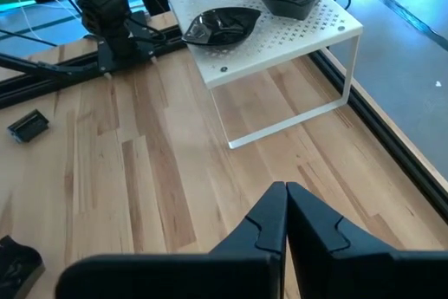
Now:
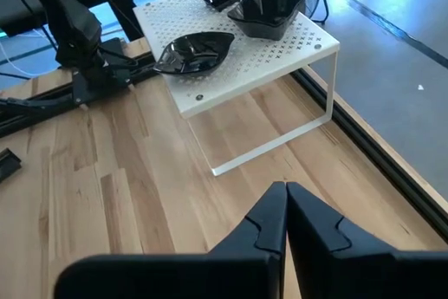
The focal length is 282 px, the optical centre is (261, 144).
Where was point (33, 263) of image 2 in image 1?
[59, 215]
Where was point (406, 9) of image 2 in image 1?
[431, 3]
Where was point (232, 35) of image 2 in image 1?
[258, 12]
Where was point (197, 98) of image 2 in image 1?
[221, 70]
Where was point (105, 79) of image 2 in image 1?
[129, 50]
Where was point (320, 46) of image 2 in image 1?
[343, 28]
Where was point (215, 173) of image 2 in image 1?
[231, 146]
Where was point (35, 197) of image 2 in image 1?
[61, 156]
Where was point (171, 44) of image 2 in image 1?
[199, 17]
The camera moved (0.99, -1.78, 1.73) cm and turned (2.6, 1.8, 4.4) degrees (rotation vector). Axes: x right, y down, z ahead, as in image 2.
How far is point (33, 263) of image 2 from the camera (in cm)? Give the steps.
In image 1: (59, 215)
Lens distortion: small
Without the rotation = (59, 215) rotated by (-2.6, -1.8, -4.4) degrees = (49, 247)
Disparity in x = 49 - 33 = 16 px
Pixels from centre = 49 - 261 = -212 px
Depth = (focal length × move right - pixels from centre × move ahead) / disparity = (282 × 0.99 - (-212) × 1.73) / 16 = (279.18 - (-366.76)) / 16 = 645.94 / 16 = 40.4 cm
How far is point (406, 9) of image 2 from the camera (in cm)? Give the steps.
In image 1: (431, 3)
Lens distortion: small
Without the rotation = (431, 3) rotated by (-2.6, -1.8, -4.4) degrees = (405, 9)
Disparity in x = 405 - 406 = -1 px, too small to triangulate
Estimated depth ≈ 214.3 cm
